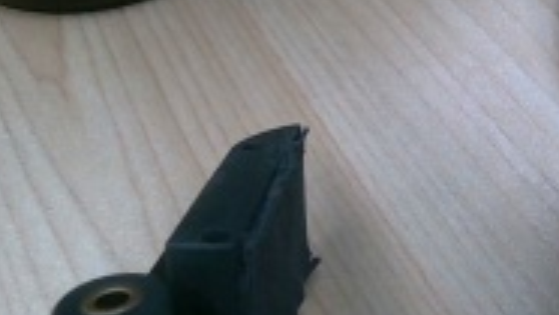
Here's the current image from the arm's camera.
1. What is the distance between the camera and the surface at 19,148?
Somewhere near 0.130 metres.
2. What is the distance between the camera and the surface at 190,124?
Somewhere near 0.127 metres.
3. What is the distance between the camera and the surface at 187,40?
Somewhere near 0.137 metres.
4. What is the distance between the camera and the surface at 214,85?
Somewhere near 0.130 metres.
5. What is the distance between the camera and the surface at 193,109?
Somewhere near 0.128 metres.
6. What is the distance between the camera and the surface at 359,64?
Somewhere near 0.127 metres.
